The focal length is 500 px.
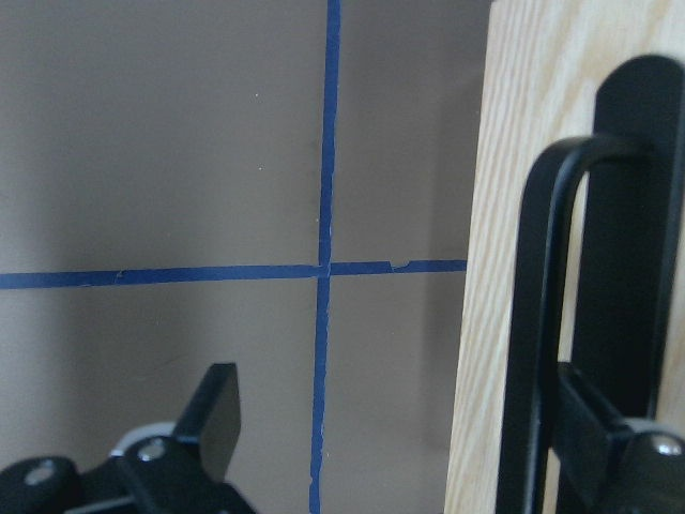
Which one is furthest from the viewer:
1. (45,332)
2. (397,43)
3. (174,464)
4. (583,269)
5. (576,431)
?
(397,43)

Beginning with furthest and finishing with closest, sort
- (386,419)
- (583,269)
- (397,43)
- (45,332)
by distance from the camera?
(386,419)
(397,43)
(45,332)
(583,269)

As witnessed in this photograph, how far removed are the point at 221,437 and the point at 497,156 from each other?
0.16 meters

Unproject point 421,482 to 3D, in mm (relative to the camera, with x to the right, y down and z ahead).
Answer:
(63, 206, 454)

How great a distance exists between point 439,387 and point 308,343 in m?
0.13

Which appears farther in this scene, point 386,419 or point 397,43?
point 386,419

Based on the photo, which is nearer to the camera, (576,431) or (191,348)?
(576,431)

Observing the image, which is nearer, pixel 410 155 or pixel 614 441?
pixel 614 441

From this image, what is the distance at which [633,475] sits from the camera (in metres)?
0.09

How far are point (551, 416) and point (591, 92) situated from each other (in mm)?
108

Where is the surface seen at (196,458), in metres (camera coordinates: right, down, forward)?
(-0.033, 0.043, 0.106)

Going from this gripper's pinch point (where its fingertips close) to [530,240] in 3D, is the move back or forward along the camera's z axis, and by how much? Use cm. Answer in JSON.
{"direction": "back", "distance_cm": 2.2}

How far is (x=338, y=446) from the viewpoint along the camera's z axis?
0.42m

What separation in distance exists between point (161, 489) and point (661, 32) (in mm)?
176

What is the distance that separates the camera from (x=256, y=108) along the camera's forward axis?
0.34 m

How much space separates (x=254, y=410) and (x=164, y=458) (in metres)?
0.30

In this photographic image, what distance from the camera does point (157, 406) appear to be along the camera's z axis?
36.2 centimetres

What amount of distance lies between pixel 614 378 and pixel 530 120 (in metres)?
0.10

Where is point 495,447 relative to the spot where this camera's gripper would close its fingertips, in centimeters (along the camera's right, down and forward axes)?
(5.1, 4.4, 5.7)

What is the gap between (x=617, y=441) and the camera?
0.351 feet

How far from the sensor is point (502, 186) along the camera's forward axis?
0.21 m

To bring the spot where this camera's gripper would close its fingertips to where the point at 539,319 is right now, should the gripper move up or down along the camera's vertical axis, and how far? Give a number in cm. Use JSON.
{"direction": "up", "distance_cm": 2.1}

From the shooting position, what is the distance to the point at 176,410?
366 mm

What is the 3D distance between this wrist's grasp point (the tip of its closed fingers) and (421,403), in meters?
0.30

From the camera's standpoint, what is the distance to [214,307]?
36.1cm

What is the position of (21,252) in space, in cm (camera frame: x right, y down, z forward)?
(-20.7, -0.2, 31.3)

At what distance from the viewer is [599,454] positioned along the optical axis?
10.9 centimetres
